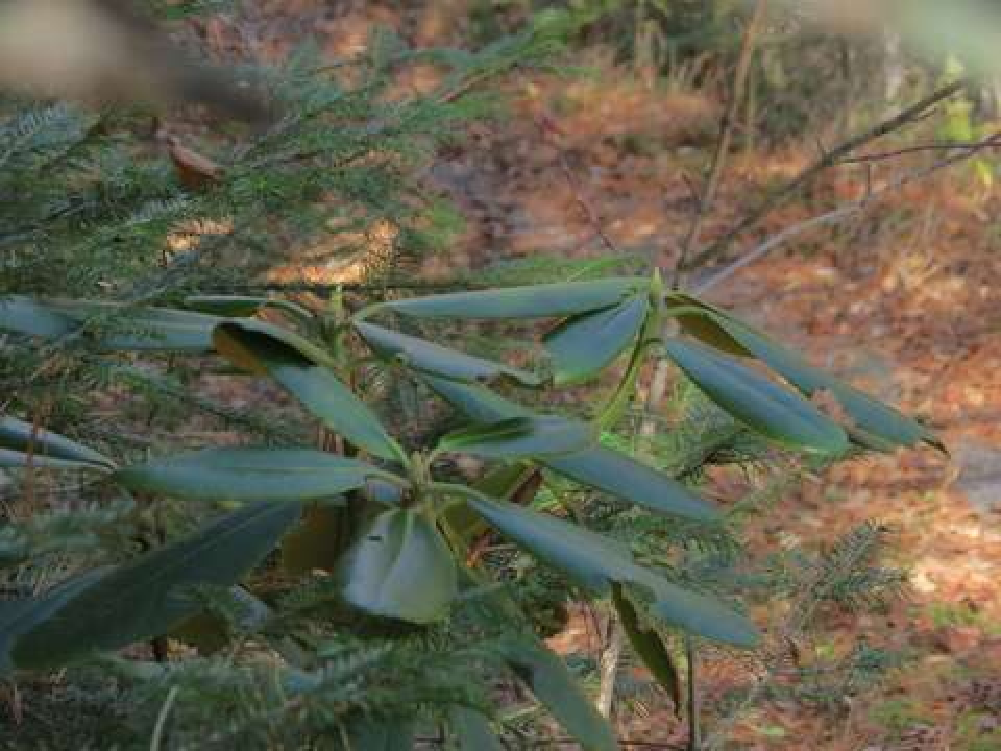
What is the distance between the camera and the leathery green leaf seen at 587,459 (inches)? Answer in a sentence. The leathery green leaf seen at 587,459 sits 43.1 inches from the camera.
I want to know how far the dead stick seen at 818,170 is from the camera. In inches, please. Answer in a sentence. The distance between the lens and the dead stick seen at 818,170 is 65.8 inches.
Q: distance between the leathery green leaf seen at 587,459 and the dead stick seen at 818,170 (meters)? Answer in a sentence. Between the leathery green leaf seen at 587,459 and the dead stick seen at 818,170, the distance is 0.637 meters.
